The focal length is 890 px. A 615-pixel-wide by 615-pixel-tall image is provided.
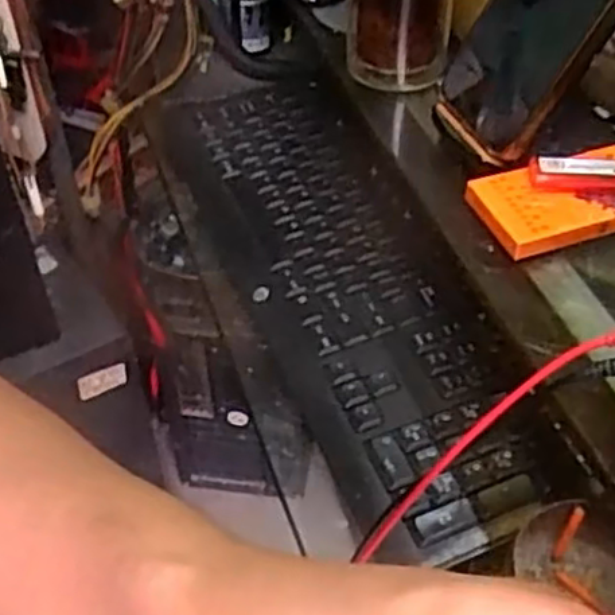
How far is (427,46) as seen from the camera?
60.4cm

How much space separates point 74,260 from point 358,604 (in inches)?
34.44

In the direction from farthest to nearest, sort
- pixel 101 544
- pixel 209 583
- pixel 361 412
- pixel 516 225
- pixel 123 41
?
pixel 123 41 → pixel 361 412 → pixel 516 225 → pixel 101 544 → pixel 209 583

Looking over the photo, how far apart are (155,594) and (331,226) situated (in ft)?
1.404

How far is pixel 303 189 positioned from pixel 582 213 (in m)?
0.258

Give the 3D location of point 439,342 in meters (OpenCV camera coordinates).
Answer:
(0.084, 0.022, 0.565)

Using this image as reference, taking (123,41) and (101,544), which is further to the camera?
(123,41)

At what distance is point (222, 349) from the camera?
42.05 inches

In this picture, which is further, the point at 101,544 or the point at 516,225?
the point at 516,225

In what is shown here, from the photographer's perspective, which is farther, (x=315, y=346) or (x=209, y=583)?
(x=315, y=346)

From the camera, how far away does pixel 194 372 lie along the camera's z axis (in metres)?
1.094

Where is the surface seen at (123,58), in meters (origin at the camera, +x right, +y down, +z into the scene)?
(-0.167, -0.227, 0.839)

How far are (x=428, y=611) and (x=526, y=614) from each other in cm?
2.6

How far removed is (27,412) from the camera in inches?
14.48

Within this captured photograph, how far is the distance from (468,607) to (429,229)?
439 millimetres

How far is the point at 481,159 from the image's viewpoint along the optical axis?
507 millimetres

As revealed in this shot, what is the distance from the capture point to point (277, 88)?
797 mm

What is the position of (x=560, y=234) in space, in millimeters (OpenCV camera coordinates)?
(133, -38, 464)

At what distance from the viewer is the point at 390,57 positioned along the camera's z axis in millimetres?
571

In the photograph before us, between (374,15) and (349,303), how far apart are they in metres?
0.183

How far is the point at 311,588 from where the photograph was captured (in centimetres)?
23.3

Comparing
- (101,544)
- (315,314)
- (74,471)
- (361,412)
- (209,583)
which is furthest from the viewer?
(315,314)

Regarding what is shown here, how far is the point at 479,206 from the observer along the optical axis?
0.483 meters
